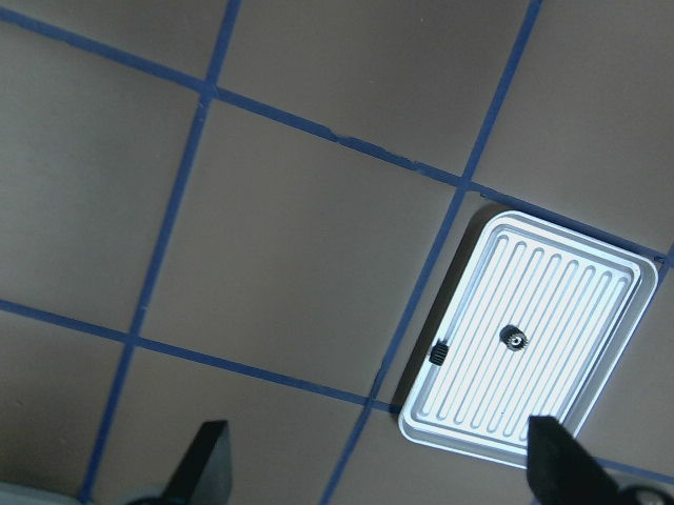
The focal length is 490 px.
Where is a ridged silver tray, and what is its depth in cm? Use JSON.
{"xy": [574, 294], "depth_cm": 49.4}
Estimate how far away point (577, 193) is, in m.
0.467
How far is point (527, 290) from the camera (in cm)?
48.7
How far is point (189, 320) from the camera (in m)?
0.460
